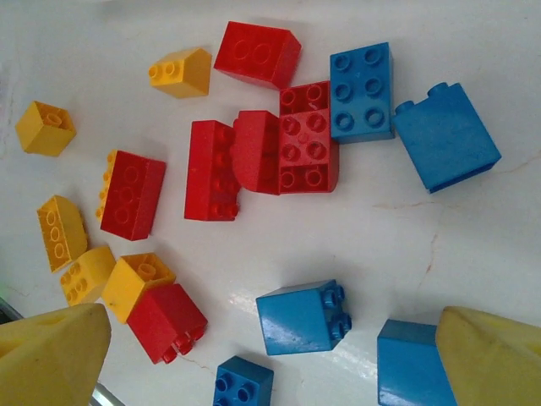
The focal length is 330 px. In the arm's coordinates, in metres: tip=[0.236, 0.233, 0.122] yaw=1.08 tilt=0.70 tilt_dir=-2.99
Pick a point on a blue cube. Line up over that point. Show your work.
Blue cube: pixel (304, 317)
Spot straight below the gripper: (358, 274)
Gap right in the picture ~ -0.021 m
Gap up in the picture ~ -0.020 m
Picture right, in the arm's axes = (cos(yaw), sin(yaw)) = (cos(1.08), sin(1.08)) = (0.471, 0.882)
Picture up, in the arm's axes = (-sin(yaw), cos(yaw)) = (-0.882, 0.471)
Move = gap right * picture right + gap up * picture up = -0.021 * (0.471, 0.882) + (-0.020) * (-0.882, 0.471) = (0.008, -0.028) m
New position = tip + move = (0.236, 0.233) + (0.008, -0.028) = (0.244, 0.205) m
Distance to move = sqrt(0.008**2 + (-0.028)**2) = 0.029 m
Lined up already (within 0.02 m)? 0.029 >= 0.02, so no
